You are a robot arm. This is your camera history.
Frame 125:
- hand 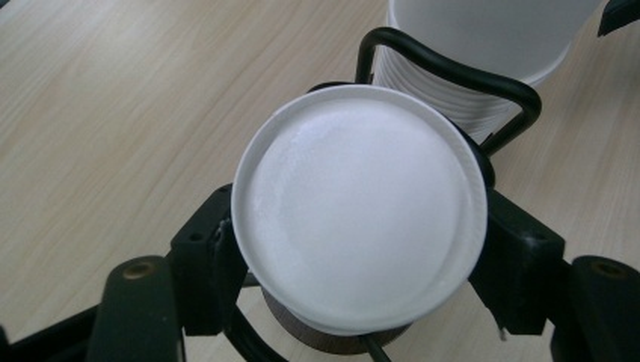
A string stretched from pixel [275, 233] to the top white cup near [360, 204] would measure 2.0 cm.
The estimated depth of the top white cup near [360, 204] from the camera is 7.5 cm.
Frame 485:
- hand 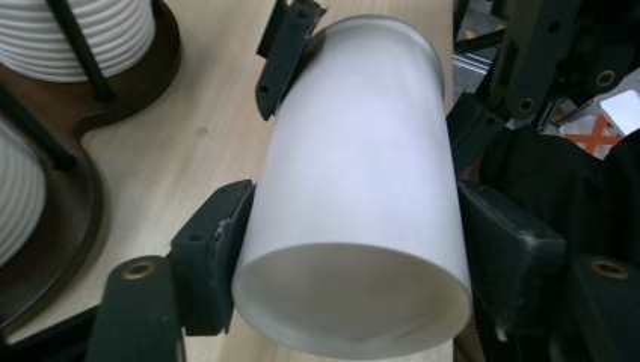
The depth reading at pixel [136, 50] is 16.5 cm.
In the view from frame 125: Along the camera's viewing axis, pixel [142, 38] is 27.2 cm out.
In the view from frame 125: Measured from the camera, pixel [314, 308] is 6.8 cm away.
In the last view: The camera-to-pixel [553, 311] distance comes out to 6.2 cm.
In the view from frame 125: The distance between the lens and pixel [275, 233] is 7.4 cm.
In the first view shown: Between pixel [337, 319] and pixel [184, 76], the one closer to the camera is pixel [337, 319].
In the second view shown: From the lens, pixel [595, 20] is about 9.2 cm away.
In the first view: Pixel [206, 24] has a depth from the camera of 27.5 cm.
